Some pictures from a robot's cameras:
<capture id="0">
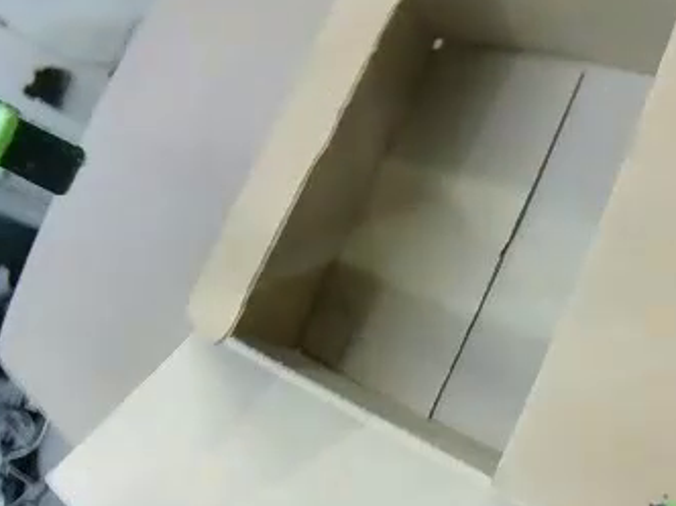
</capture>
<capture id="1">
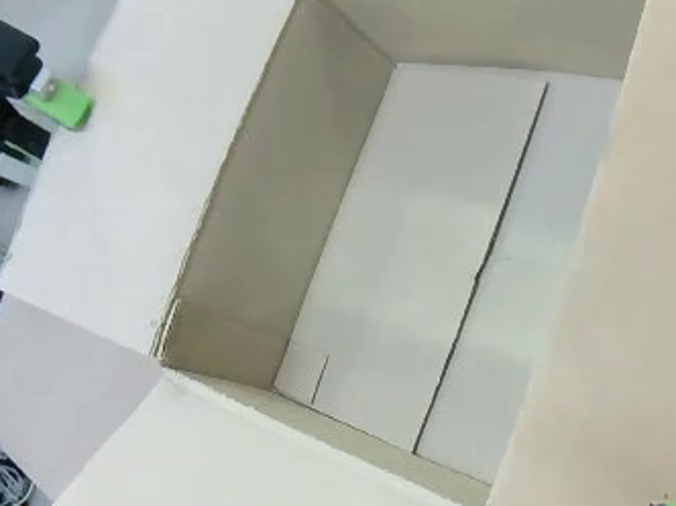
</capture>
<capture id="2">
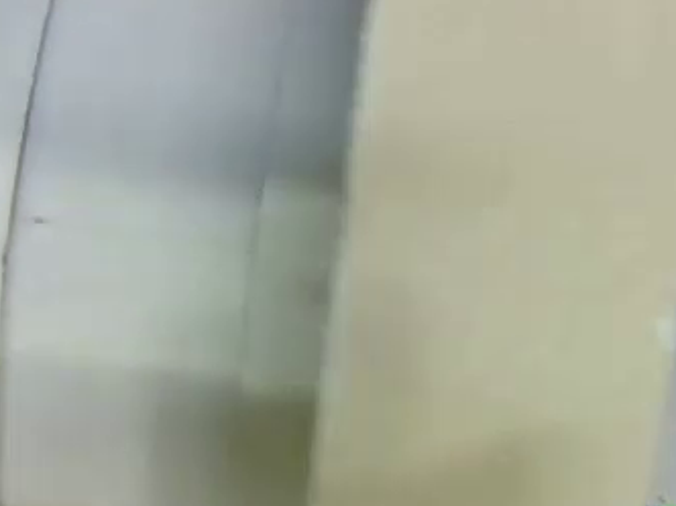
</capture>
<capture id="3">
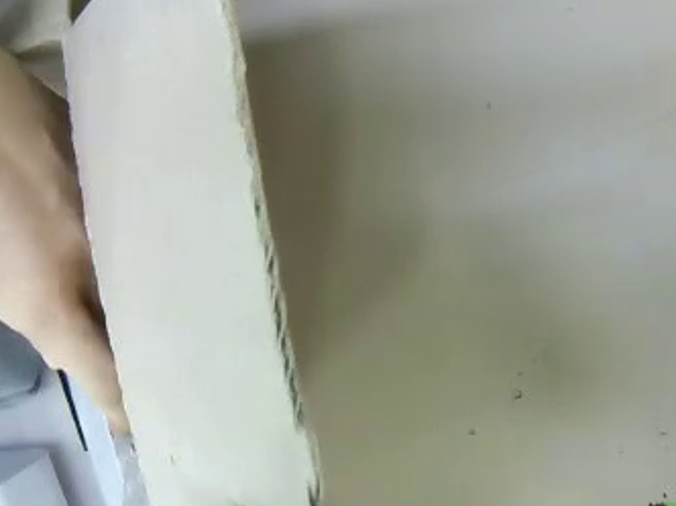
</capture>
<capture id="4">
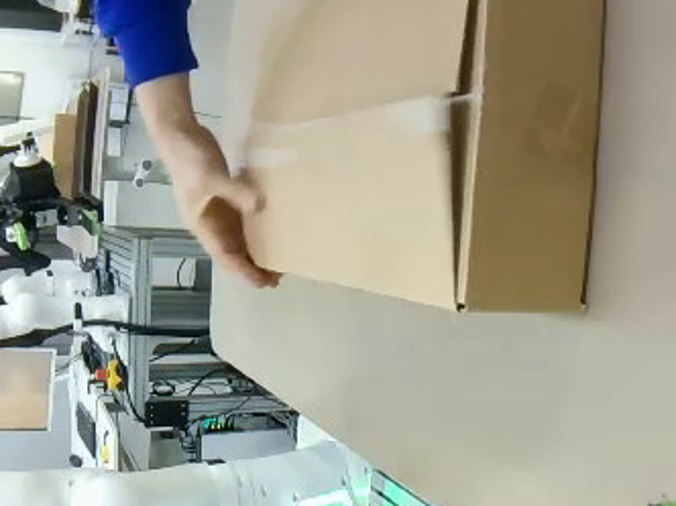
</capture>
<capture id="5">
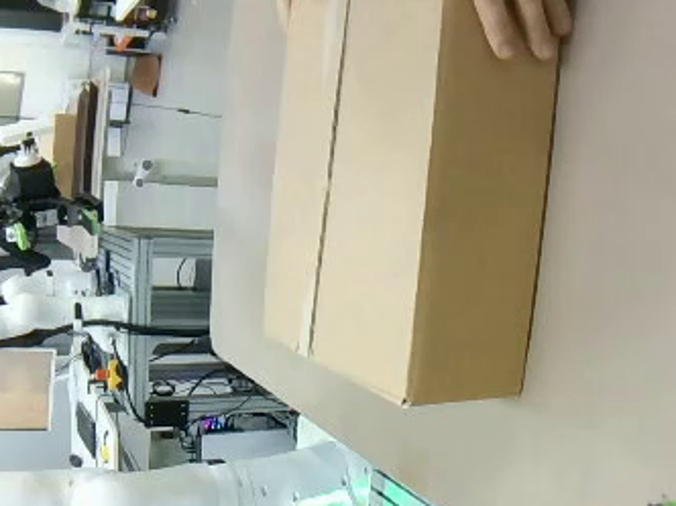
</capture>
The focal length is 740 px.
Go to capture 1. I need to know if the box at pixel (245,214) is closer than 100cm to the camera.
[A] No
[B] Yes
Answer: B
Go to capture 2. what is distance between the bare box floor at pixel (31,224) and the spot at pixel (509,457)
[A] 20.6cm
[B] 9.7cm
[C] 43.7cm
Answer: A
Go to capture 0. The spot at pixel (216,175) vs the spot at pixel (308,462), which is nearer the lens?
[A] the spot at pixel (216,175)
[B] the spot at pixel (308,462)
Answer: B
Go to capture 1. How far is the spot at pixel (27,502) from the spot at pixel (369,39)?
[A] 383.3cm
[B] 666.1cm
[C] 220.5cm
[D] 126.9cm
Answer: C
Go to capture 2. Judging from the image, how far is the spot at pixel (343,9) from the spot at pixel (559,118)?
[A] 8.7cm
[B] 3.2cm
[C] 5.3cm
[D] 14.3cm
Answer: D
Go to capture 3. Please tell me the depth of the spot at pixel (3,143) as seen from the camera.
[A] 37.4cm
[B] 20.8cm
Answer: B
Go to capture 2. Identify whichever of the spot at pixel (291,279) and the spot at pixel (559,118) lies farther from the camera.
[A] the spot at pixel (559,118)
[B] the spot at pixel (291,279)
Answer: B
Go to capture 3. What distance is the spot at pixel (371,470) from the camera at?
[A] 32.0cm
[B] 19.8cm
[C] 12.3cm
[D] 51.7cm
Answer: A
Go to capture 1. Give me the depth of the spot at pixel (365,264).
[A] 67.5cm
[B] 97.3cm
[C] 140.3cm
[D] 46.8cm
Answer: D
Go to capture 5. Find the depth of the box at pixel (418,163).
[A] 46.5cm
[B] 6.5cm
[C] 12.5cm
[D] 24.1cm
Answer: A
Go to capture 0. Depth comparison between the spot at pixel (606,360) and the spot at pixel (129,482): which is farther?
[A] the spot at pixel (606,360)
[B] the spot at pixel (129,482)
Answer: B
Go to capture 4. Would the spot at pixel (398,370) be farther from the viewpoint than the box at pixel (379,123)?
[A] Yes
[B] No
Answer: A
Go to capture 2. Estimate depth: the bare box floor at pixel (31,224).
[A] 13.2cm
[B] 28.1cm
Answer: B
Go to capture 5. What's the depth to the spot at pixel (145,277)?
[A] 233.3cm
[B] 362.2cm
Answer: A
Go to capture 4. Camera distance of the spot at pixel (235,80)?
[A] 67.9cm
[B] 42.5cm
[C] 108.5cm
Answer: C
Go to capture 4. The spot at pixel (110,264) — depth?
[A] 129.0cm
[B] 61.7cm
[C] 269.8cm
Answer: C
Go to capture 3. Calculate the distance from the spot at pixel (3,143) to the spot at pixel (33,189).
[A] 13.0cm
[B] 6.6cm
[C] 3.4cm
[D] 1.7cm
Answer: D
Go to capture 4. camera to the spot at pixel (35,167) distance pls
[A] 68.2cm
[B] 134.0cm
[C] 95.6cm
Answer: C
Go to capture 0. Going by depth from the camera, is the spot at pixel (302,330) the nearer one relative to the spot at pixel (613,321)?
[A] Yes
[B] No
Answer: B
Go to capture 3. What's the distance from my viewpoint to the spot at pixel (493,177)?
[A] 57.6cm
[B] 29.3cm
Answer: B
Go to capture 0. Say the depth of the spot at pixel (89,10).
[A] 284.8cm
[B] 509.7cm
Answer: A
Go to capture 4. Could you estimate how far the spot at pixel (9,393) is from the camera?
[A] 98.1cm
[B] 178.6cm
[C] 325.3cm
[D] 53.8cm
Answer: C
